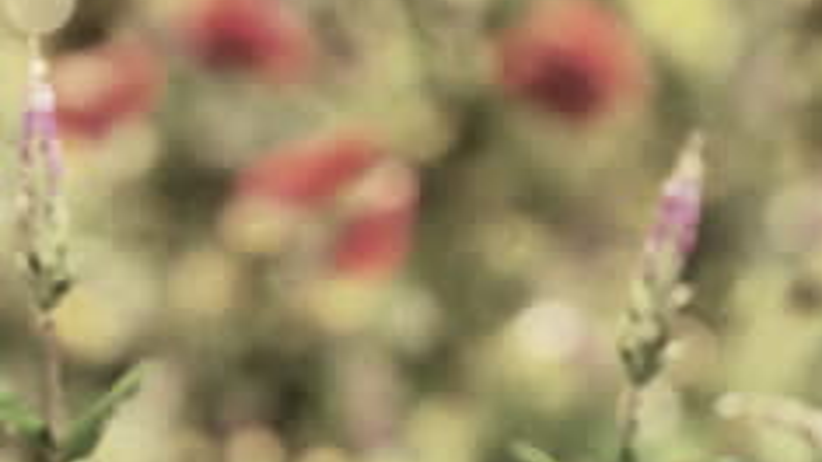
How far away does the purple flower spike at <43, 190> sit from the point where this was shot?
819 millimeters
